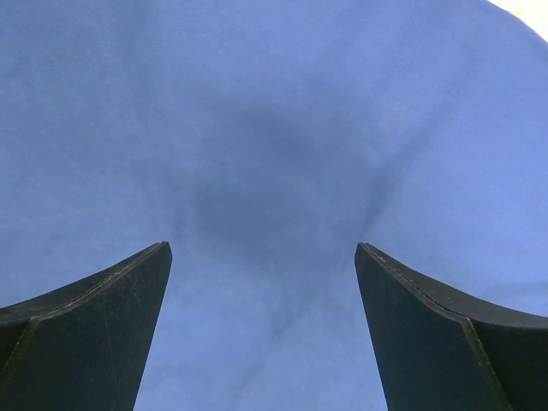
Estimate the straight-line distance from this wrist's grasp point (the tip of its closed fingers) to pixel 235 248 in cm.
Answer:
7.1

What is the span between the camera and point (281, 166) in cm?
20.1

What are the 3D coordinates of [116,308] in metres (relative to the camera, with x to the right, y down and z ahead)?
(-0.048, 0.030, 0.100)

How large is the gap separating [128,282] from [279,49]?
143 millimetres

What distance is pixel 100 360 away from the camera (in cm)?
9.1

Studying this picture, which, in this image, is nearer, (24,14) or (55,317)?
(55,317)

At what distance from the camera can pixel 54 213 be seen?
0.698 feet

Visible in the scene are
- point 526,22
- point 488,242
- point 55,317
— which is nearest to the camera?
point 55,317

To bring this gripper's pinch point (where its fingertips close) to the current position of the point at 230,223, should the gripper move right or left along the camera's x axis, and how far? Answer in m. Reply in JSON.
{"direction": "left", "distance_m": 0.022}

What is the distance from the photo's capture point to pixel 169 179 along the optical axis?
20.4 cm

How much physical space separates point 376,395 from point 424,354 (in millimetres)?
199

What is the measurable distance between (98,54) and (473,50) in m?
0.21

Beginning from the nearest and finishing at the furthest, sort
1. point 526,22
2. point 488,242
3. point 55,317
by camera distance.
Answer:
point 55,317 → point 526,22 → point 488,242

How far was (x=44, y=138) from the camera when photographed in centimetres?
19.9

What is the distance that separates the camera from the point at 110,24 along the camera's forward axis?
0.592ft

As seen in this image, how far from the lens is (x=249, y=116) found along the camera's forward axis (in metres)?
0.19

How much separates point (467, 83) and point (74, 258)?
0.27 meters

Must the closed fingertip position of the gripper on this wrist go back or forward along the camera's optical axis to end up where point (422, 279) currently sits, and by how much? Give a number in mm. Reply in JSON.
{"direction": "back", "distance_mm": 50}

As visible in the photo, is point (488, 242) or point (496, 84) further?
point (488, 242)

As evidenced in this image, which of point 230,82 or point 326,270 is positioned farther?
point 326,270

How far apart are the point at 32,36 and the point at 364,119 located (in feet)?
0.62

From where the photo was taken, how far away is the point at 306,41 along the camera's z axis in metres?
0.18

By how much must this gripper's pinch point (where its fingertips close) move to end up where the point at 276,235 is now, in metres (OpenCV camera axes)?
(0.007, -0.003, 0.064)

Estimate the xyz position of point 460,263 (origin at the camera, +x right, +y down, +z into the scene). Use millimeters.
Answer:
(120, 35, 216)

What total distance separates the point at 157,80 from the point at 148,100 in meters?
0.01

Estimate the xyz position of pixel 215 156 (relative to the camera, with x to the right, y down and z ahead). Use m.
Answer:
(-0.036, -0.032, 0.200)

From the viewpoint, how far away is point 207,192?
0.21m
